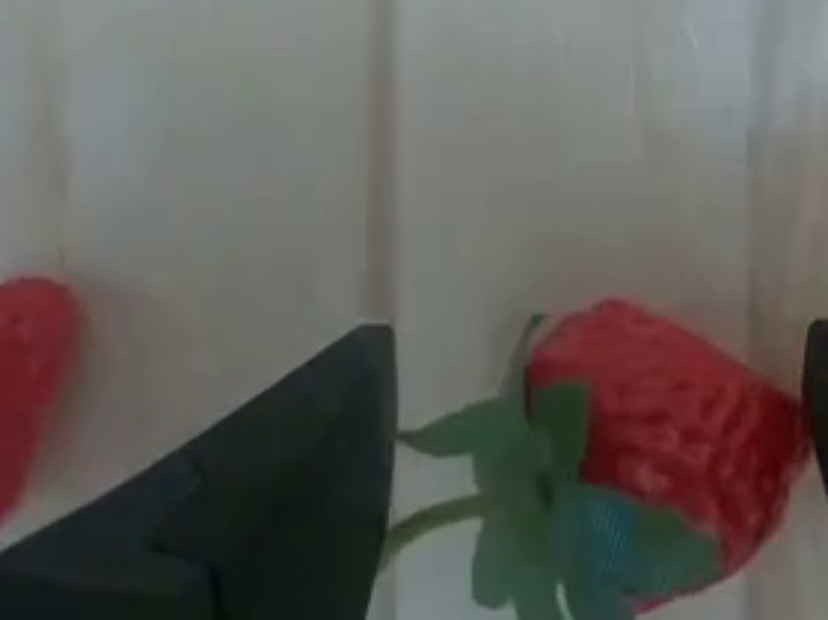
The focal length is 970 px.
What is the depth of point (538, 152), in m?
0.120
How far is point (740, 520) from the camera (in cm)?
10.0
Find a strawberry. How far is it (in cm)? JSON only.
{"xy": [636, 449], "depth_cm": 10.1}
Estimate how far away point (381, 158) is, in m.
0.122
